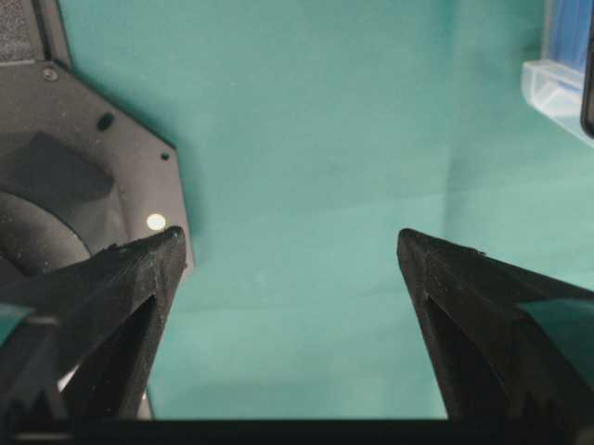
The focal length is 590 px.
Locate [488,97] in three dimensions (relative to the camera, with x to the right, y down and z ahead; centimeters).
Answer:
(13.4, -8.0, 39.2)

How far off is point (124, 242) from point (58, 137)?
3.12 inches

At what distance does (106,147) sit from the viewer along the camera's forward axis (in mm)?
366

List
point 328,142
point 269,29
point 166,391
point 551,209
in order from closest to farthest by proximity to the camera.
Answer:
point 269,29, point 328,142, point 551,209, point 166,391

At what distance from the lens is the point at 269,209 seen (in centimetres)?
41.2

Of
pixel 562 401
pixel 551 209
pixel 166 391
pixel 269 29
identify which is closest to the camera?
pixel 562 401

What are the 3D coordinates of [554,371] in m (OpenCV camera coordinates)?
(0.040, 0.023, 0.088)

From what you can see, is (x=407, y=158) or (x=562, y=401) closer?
(x=562, y=401)

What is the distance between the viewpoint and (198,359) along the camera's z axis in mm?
466

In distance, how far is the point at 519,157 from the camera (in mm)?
414

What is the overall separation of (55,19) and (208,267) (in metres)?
0.192

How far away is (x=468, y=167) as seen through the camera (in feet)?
1.356

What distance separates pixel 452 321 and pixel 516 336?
44 millimetres

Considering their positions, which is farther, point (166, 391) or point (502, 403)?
point (166, 391)

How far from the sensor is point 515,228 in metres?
0.440

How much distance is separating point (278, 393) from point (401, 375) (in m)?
0.104

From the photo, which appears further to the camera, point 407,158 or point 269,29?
point 407,158

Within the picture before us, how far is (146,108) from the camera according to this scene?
14.62 inches

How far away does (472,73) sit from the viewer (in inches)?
15.09

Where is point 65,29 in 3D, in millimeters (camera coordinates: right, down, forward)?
(-129, -111, 344)

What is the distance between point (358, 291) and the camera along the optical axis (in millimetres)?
451

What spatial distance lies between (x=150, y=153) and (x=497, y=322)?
0.971ft

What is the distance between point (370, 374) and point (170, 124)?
0.864 feet
